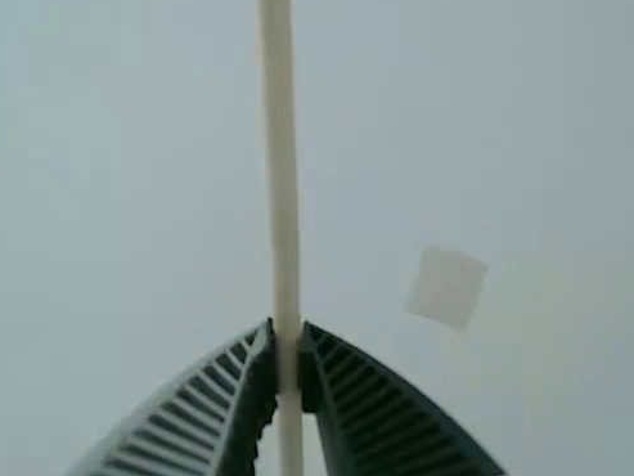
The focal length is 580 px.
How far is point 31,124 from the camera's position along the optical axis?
418 mm

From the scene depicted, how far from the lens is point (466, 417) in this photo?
18.55 inches

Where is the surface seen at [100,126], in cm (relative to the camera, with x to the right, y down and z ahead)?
(-15.6, -8.0, 42.5)

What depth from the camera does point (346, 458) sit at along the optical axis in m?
0.089

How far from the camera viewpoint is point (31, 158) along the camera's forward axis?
41.9 centimetres

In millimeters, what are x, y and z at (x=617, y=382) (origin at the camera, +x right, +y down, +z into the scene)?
(252, 121, 481)

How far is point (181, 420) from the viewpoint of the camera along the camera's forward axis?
9.4 cm

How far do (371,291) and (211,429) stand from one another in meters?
0.370

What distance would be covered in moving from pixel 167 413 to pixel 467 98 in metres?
0.405

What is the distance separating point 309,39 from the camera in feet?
1.427

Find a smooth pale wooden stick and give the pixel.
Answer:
(279,153)

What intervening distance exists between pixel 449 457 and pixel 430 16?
1.364 ft

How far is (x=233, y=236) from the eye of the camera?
0.441 m

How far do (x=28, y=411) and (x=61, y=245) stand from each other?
0.121 metres

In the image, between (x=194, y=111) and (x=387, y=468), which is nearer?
(x=387, y=468)

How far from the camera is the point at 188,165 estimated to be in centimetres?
43.4

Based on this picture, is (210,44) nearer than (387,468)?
No
